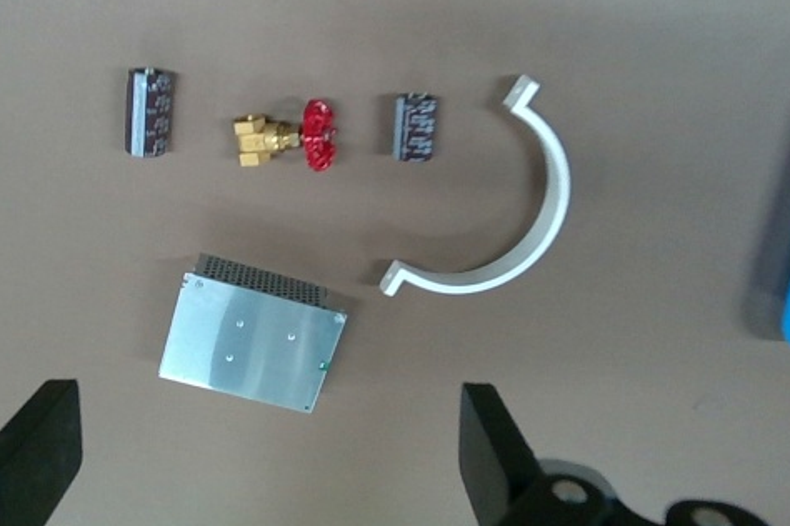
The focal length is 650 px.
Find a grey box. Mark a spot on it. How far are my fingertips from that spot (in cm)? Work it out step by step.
Where the fingertips would meet: at (269, 417), depth ≈ 16.4 cm
Grey box: at (255, 333), depth ≈ 50.8 cm
Ahead = object depth - fingertip depth = 50.8 - 16.4 = 34.4 cm
Right of the fingertips ≈ -3.3 cm
Down from the fingertips ≈ 6.4 cm
Straight-line distance = √(ahead² + right² + down²) = √(34.4² + (-3.3)² + 6.4²) = 35.1 cm
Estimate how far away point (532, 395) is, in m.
0.57
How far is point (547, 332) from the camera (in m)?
0.56
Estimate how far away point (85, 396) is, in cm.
56.8
